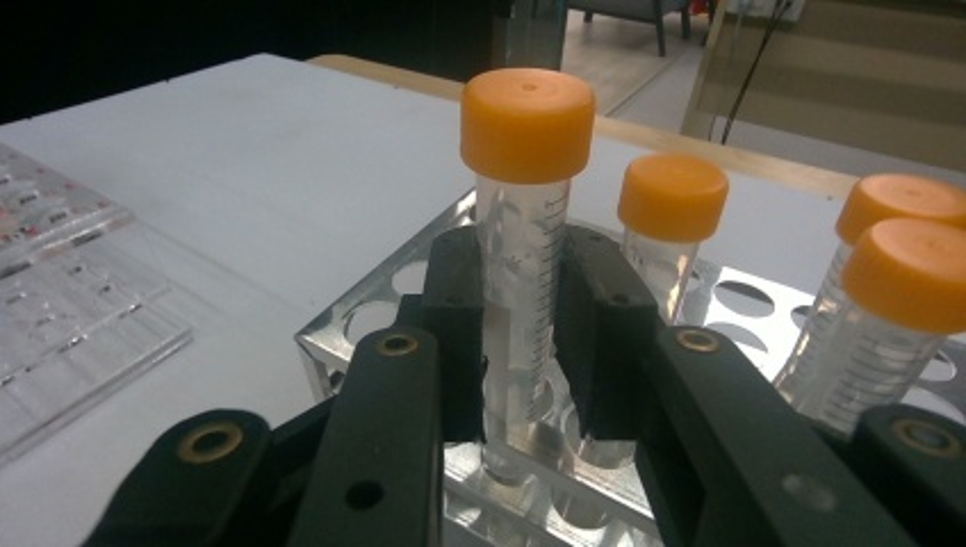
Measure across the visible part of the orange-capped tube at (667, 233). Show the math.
True span ≈ 1.7 cm
Edge pixels: (619, 216), (698, 245)
Apparent span = sqrt((698 - 619)^2 + (245 - 216)^2) = 84 px
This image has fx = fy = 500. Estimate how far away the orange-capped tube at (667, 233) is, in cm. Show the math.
Distance from the camera = focal length * true span / apparent span = 500 * 1.7 / 84 = 10.1 cm
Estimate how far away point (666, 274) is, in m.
0.106
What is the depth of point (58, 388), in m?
0.207
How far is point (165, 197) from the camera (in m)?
0.330
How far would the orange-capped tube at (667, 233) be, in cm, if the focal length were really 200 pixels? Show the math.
Distance from the camera = focal length * true span / apparent span = 200 * 1.7 / 84 = 4.0 cm
